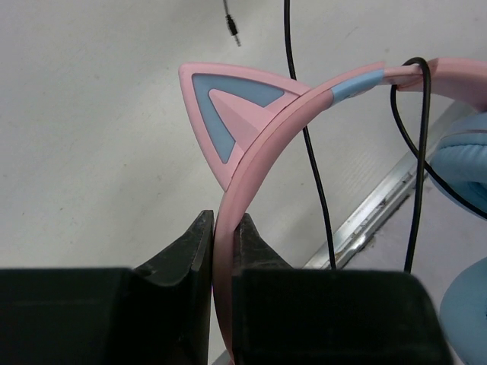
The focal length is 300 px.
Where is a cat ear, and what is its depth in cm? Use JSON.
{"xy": [232, 102], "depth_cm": 11.9}
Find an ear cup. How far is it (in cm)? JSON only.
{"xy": [459, 160], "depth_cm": 13.5}
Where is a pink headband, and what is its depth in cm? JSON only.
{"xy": [240, 160], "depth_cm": 12.0}
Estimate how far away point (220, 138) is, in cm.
12.0
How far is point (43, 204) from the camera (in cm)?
36.4
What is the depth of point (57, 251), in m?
0.362
